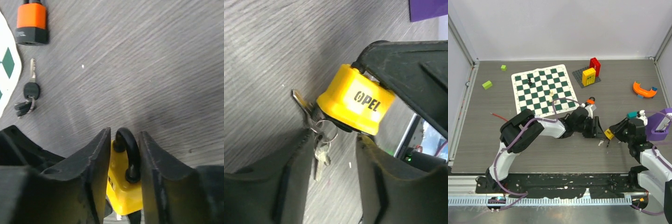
From the fingertips, the nearer of the black shackle located at (x=129, y=152) and the orange padlock located at (x=32, y=21) is the black shackle.
The yellow padlock located at (x=126, y=186) sits 36 mm from the gripper's fingertips.
